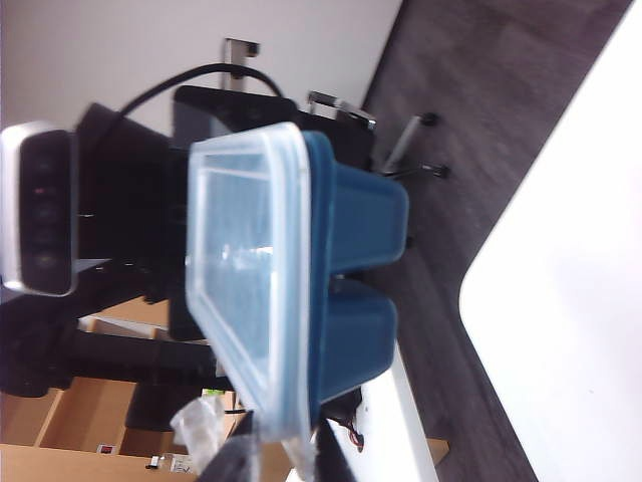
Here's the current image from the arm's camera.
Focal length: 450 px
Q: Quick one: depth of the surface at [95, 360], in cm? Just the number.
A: 48.6
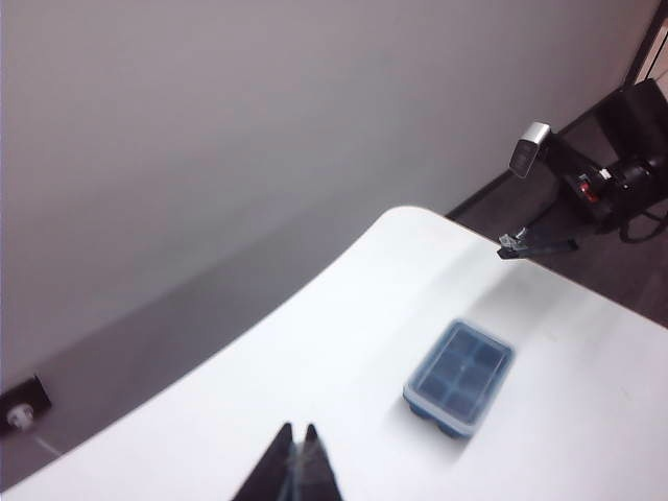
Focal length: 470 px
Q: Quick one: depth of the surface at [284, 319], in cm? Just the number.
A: 50.6
